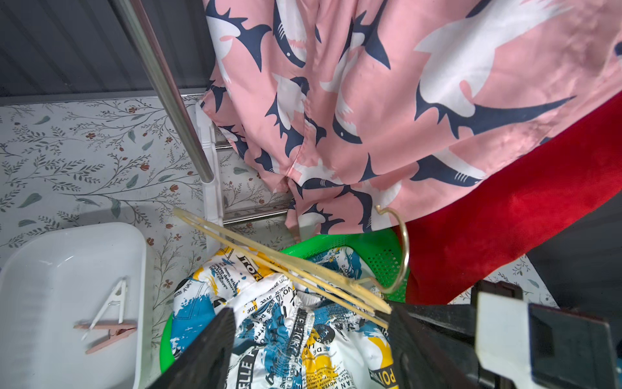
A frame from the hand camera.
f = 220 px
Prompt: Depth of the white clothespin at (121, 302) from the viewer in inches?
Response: About 13.1 inches.

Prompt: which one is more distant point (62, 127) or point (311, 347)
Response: Point (62, 127).

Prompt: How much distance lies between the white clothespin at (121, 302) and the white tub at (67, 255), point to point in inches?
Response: About 4.6 inches.

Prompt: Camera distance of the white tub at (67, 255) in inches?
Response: About 13.6 inches.

